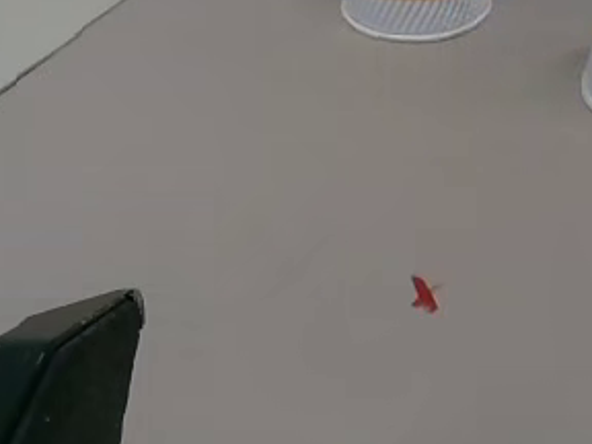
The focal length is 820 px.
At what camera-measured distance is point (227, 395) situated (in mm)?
226

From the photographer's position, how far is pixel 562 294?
0.239m

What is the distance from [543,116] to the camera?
12.12 inches

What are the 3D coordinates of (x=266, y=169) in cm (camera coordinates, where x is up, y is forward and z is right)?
(1.9, 30.0, -1.1)

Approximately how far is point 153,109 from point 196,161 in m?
0.043

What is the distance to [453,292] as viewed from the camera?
244 mm

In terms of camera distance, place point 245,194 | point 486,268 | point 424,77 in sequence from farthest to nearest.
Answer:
1. point 424,77
2. point 245,194
3. point 486,268

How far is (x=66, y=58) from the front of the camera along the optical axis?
0.379 m

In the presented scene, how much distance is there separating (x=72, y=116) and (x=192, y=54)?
2.44 inches

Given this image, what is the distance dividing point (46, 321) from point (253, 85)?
0.266 metres

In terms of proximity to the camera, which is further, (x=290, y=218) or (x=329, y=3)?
(x=329, y=3)

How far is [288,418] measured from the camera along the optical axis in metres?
0.217

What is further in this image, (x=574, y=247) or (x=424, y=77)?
(x=424, y=77)

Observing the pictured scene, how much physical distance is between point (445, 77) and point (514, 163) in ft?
0.204

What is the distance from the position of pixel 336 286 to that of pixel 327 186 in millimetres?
50

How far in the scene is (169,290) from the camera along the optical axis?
259 mm

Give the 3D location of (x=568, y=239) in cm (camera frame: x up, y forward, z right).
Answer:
(-0.5, 25.6, 8.7)

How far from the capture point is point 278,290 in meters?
0.254

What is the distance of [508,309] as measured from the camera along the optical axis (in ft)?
0.777

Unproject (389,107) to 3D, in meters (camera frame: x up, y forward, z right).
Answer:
(0.045, 0.322, 0.037)

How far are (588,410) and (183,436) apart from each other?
0.107 m

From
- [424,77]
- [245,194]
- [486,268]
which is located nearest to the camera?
[486,268]

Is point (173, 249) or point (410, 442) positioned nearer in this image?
point (410, 442)
